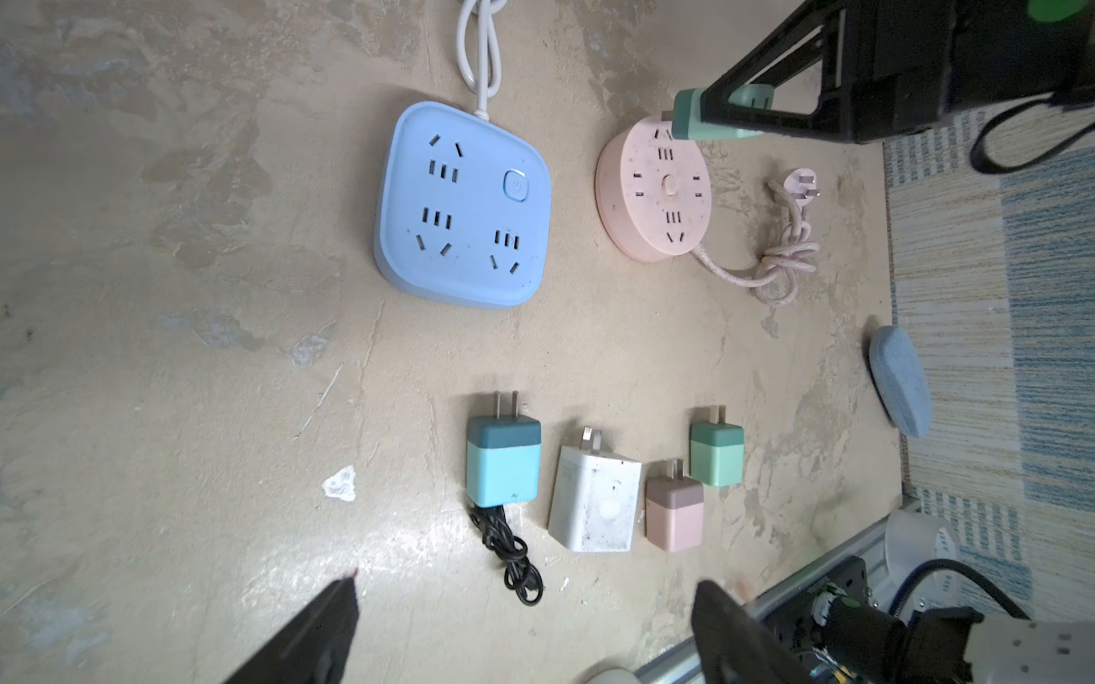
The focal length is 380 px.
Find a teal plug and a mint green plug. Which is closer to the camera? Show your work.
Teal plug: at (503, 438), depth ≈ 22.5 cm
Mint green plug: at (716, 445), depth ≈ 32.1 cm
Comparison: 22.5 < 32.1
Closer to the camera: teal plug
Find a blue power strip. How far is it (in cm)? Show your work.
Position in the image: (465, 191)
Endpoints: (381, 189), (548, 224)
Span in pixels = √((548 - 381)² + (224 - 189)²) = 171 px
True span ≈ 9.0 cm
Distance from the camera = focal length × true span / span in pixels = 380 × 9.0 / 171 = 20.0 cm
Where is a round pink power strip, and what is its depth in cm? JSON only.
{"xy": [652, 181], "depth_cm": 28.6}
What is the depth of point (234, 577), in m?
0.18
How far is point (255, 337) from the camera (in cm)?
18.5
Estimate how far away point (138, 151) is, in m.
0.16
